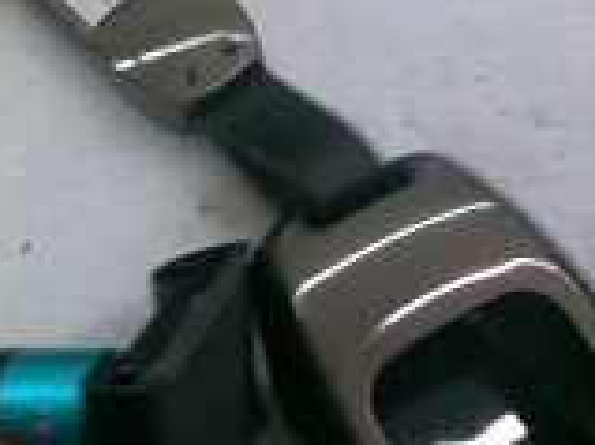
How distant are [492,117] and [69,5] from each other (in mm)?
67

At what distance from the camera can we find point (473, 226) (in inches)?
3.52

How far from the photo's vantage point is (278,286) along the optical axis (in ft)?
0.296

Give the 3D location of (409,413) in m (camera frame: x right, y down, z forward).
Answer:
(0.012, 0.020, 0.081)

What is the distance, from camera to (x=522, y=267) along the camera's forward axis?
8.6cm

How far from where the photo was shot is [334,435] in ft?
0.268

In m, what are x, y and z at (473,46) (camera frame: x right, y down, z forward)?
(0.028, -0.028, 0.130)

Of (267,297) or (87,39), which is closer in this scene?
(267,297)

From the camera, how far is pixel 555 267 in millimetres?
86

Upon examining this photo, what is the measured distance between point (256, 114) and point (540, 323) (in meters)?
0.055

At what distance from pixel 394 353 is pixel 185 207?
0.048m

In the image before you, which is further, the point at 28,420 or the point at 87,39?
the point at 87,39

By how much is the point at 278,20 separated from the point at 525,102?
4.1cm

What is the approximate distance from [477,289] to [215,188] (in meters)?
0.049

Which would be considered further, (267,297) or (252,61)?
(252,61)

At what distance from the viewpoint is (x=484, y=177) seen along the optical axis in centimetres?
12.0

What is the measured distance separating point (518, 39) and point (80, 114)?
0.225ft

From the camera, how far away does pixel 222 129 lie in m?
0.121

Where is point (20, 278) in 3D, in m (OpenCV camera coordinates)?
(-0.037, 0.008, 0.116)

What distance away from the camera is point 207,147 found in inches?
4.87

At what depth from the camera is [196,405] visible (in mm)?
75
